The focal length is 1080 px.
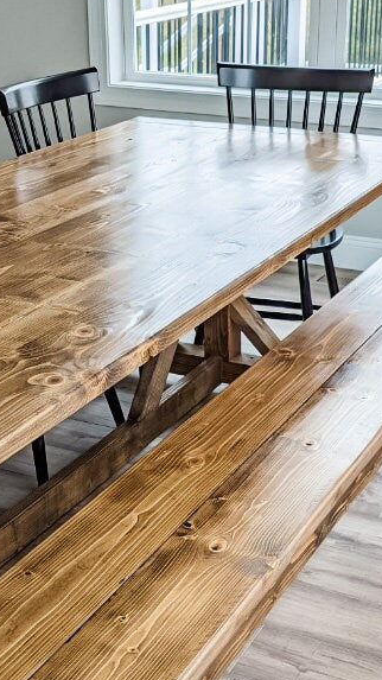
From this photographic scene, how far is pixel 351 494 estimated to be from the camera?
1.97 metres

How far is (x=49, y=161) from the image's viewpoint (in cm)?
307

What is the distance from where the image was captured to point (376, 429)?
209 centimetres

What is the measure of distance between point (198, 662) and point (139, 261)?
1.00 meters

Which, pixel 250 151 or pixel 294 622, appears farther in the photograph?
pixel 250 151

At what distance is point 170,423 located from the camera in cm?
297

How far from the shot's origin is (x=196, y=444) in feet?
6.64

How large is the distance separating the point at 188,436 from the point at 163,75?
310cm

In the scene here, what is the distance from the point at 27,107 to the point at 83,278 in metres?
1.37

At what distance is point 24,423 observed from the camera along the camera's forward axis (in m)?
1.55

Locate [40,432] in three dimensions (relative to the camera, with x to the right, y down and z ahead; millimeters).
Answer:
(-219, 136, 1578)

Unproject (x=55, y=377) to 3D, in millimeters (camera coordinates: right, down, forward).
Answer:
(-210, 60, 1678)

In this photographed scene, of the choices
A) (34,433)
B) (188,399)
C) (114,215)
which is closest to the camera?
(34,433)

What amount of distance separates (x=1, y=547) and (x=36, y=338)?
2.28ft

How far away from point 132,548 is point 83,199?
1215 millimetres

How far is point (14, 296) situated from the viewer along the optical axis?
2038 millimetres

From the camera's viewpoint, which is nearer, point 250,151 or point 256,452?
point 256,452

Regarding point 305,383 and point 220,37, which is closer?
point 305,383

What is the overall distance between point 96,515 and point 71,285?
513mm

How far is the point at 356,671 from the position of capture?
2146mm

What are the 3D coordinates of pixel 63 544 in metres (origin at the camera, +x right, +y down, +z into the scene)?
(-0.20, 0.32, 1.68)

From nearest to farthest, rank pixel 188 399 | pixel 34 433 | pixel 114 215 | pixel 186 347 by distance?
pixel 34 433 < pixel 114 215 < pixel 188 399 < pixel 186 347

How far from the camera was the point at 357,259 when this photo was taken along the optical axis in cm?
461
